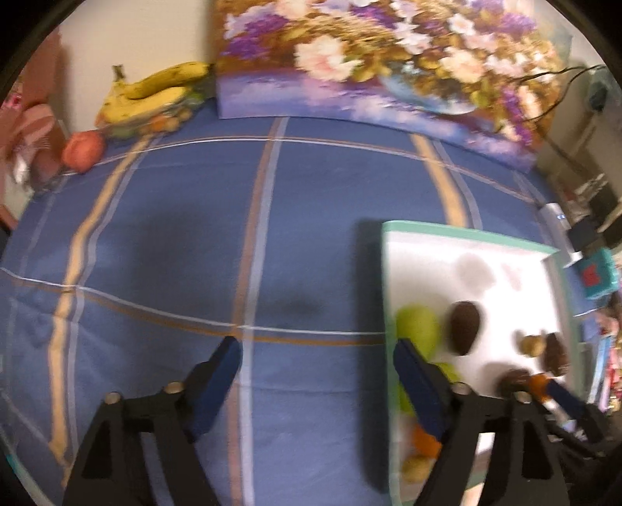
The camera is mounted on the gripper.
Comparing the surface at (142, 228) with the surface at (499, 216), the nearer to the camera is the surface at (142, 228).
The distance between the lens and the surface at (322, 351) is 17.0 centimeters.
The camera's distance to the surface at (198, 327) comes out to 16.8 centimeters.
The surface at (359, 75) has a depth from the camera of 23.8 centimeters.
In terms of distance to the camera, between the surface at (180, 318) and the surface at (421, 171) the larger belongs to the surface at (421, 171).
